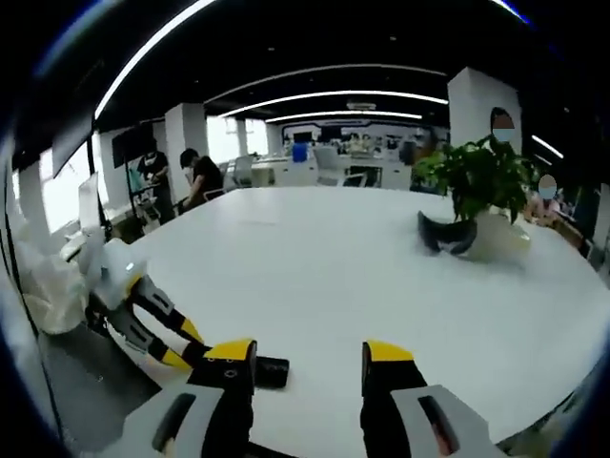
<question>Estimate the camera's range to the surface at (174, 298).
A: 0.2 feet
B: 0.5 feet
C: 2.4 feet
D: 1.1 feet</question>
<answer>D: 1.1 feet</answer>
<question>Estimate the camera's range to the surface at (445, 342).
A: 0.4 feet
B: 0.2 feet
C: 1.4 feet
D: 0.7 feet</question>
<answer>D: 0.7 feet</answer>
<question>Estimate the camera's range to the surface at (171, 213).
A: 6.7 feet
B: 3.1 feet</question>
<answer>A: 6.7 feet</answer>
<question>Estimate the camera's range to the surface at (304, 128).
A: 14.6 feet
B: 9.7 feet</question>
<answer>A: 14.6 feet</answer>
